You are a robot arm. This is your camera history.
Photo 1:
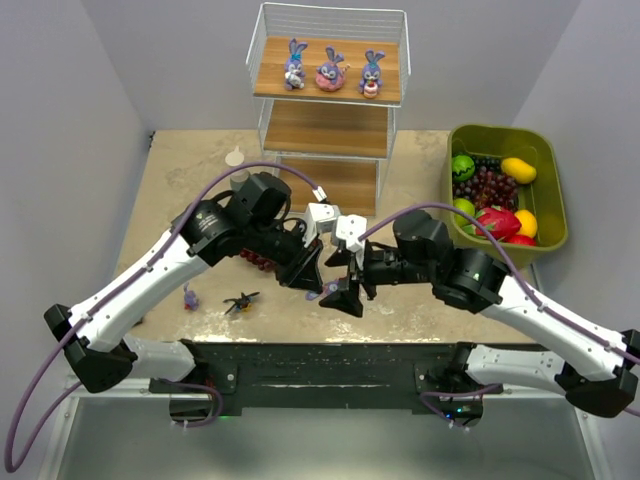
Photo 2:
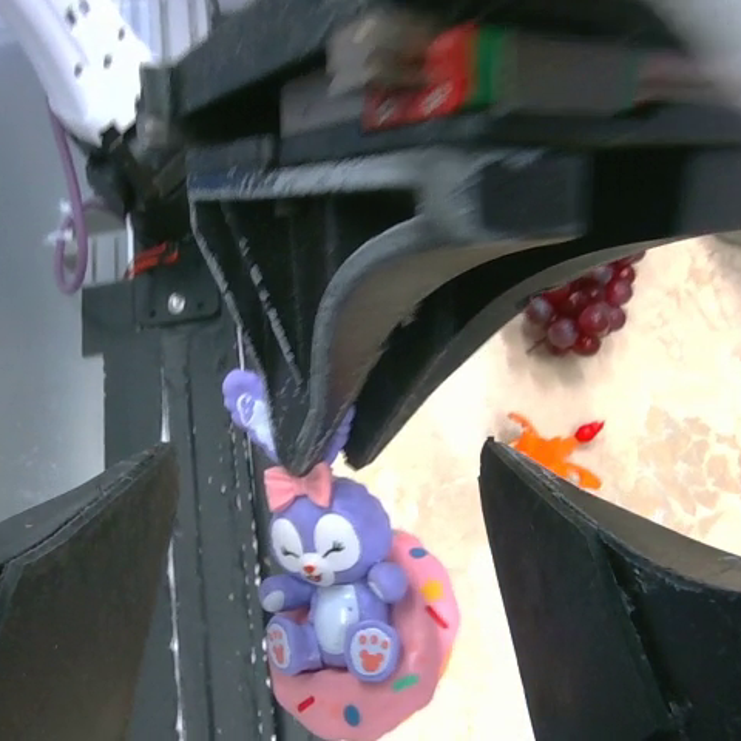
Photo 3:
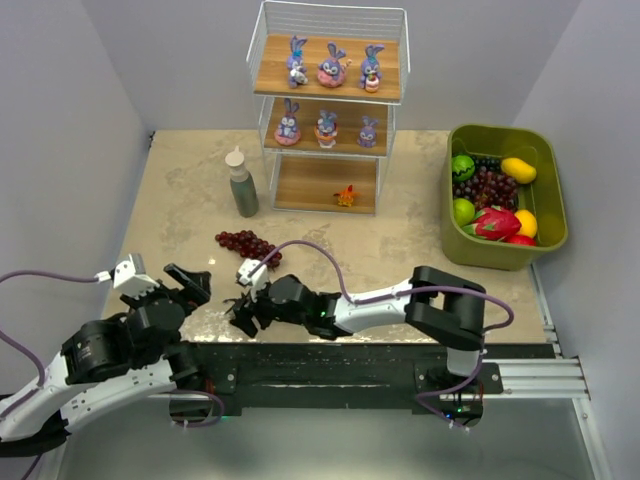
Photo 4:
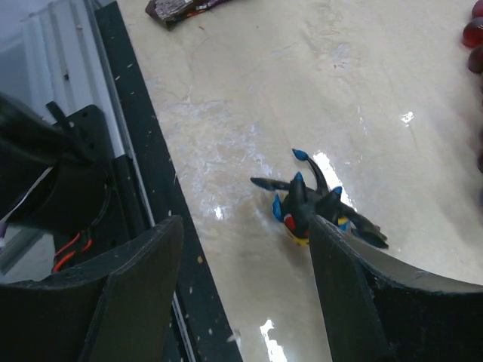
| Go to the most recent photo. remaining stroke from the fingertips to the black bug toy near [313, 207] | 1.5 centimetres |
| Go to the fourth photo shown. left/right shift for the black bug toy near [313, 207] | right 3.8 centimetres |
